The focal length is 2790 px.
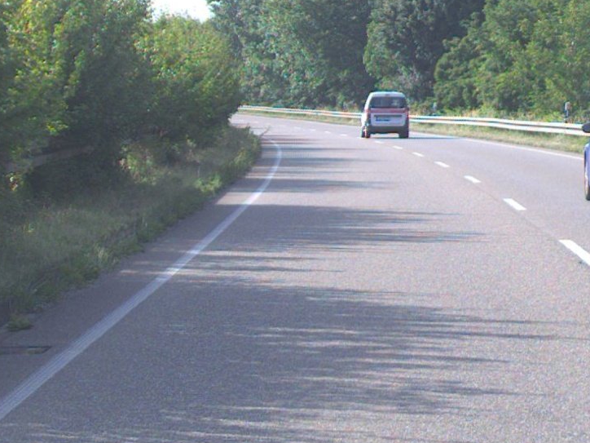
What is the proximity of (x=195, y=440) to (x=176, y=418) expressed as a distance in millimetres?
815

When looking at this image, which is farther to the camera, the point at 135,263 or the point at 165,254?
the point at 165,254

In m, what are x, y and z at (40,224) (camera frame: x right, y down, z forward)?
(-2.31, 0.03, 25.51)

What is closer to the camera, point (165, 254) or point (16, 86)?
point (16, 86)

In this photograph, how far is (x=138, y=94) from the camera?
30923mm

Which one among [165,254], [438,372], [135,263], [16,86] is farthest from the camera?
[165,254]

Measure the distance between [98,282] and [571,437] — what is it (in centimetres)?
967

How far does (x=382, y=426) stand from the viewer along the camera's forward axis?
1276 cm

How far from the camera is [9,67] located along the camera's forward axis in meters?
20.4

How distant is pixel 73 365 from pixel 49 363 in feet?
0.71

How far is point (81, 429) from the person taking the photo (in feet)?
41.5

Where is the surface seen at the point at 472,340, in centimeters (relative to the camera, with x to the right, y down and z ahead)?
(109, 73, 1710)

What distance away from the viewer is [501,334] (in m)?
17.4

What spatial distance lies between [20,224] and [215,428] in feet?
42.5

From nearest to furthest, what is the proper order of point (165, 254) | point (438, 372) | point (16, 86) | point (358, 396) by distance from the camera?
point (358, 396), point (438, 372), point (16, 86), point (165, 254)

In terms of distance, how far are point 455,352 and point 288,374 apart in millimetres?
1743

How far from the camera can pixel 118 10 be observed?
31574mm

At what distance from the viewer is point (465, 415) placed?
13.2m

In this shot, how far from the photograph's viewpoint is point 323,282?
2194 cm

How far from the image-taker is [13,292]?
60.7 ft

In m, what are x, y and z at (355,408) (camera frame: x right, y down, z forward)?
(0.29, 0.89, 13.41)

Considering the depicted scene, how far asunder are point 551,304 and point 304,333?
2809 millimetres

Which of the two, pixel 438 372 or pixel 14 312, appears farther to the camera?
pixel 14 312
